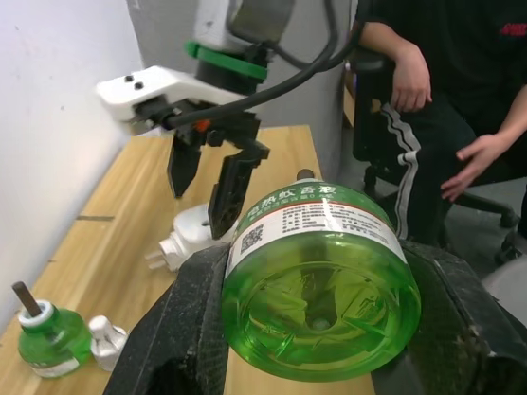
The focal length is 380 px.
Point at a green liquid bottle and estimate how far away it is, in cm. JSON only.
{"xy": [320, 280], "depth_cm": 7.4}
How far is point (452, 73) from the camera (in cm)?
89.0
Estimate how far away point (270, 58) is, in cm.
26.5
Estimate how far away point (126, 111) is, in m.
0.234
